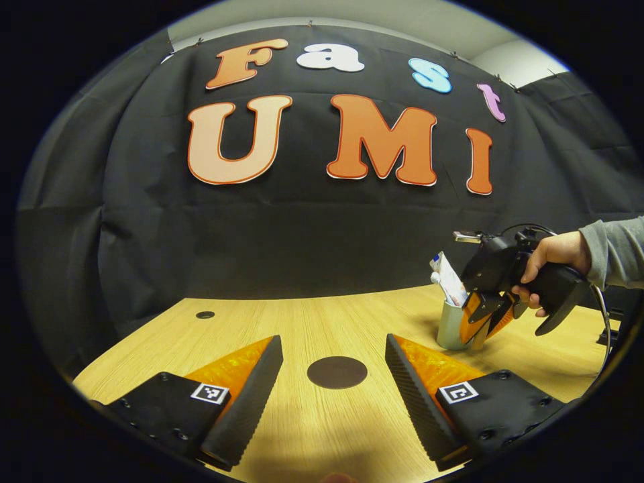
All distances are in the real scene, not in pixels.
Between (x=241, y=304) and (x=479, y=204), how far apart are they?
969 millimetres

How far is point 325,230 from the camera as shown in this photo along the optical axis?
2.049 ft

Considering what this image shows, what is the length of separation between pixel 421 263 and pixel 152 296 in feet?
3.18

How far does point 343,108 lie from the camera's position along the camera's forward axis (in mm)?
538

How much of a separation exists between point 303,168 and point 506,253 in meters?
0.53

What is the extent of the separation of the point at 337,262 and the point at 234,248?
1.040 feet

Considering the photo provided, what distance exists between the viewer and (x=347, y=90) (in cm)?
52.3

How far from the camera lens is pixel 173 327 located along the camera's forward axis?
405mm

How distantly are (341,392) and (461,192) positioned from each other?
31.38 inches

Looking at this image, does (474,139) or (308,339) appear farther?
(474,139)

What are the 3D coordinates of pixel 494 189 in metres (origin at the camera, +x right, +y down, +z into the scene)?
(0.734, -0.262, 0.678)

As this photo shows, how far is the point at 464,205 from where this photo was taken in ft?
2.21

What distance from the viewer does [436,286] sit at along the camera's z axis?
0.76m

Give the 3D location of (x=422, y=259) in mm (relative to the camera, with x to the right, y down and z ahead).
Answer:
(359, 74, 702)

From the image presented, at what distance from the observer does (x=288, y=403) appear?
8.63 inches

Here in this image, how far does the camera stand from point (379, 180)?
0.61m

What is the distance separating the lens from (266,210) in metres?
0.59

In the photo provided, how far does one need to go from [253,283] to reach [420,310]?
1.700 feet

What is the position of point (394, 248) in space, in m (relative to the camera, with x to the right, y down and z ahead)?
(0.235, 0.026, 0.672)

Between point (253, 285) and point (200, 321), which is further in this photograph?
point (253, 285)

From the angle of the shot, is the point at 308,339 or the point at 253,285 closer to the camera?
the point at 308,339
